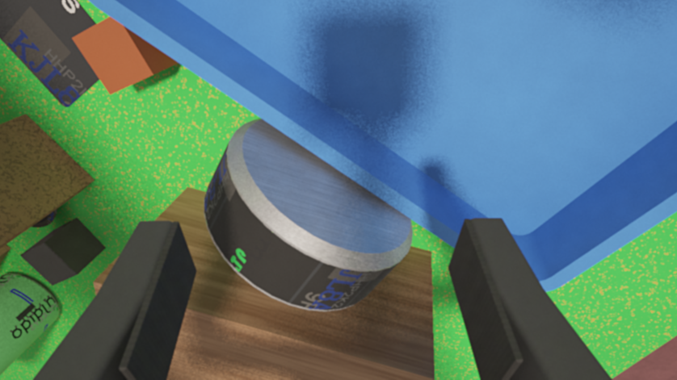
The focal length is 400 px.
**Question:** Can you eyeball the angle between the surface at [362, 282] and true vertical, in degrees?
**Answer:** About 50°

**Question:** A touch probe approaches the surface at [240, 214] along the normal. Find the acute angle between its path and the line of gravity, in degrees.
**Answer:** About 33°

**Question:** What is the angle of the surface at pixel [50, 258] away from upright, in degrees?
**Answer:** About 90°

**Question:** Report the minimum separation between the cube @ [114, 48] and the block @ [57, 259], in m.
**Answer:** About 0.122 m

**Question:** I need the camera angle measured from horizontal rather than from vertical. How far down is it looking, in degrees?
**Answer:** About 57°

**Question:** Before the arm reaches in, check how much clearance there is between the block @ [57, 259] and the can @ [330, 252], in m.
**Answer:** About 0.145 m

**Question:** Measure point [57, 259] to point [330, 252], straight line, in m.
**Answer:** About 0.208 m

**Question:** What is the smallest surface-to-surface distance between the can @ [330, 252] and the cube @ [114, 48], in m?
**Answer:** About 0.046 m

